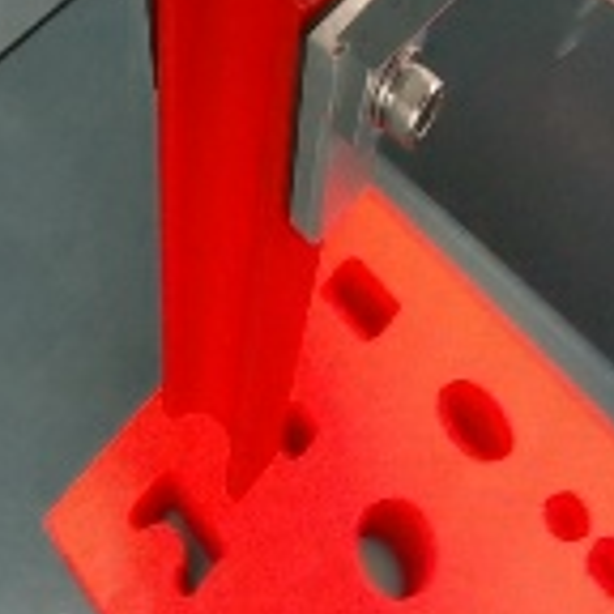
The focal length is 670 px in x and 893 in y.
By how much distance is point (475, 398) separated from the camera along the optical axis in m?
0.370

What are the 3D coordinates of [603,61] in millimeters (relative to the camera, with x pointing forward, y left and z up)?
(370, -157, 99)

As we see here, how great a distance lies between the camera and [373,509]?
13.43 inches

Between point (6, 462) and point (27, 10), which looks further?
point (27, 10)

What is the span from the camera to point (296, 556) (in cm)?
31.7

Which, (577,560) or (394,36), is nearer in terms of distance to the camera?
(394,36)

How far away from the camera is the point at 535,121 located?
1.336 feet

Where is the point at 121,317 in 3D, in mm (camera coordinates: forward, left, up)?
(403, 115, -5)

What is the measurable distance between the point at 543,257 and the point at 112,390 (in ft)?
0.904

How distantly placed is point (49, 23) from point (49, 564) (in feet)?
1.007

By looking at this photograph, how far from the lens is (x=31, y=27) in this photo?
47.3cm

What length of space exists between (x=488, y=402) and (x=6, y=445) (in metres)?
0.265

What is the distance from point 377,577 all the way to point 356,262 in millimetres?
127

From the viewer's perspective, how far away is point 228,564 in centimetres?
31.1

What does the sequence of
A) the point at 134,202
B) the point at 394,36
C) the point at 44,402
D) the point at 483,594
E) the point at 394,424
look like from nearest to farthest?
the point at 394,36 < the point at 483,594 < the point at 394,424 < the point at 44,402 < the point at 134,202

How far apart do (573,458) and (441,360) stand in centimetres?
7.2

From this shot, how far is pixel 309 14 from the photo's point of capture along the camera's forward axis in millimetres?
111

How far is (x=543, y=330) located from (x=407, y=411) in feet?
0.452

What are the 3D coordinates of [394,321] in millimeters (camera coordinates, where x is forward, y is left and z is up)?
(372, -46, -6)

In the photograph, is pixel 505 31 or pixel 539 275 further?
pixel 539 275

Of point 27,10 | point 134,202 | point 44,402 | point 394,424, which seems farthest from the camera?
point 27,10

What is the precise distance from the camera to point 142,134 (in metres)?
0.456

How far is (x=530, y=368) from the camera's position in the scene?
14.69 inches
